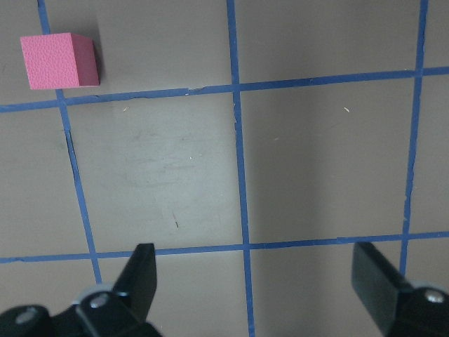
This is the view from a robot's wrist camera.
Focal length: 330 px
Along where the gripper points, the separation between its tips and the pinkish-red block is 0.234 m.
In the eye-in-hand camera, the up/down gap between the gripper's aim and the pinkish-red block is 0.113 m up.
From the hand's current position, the pinkish-red block is to the left.
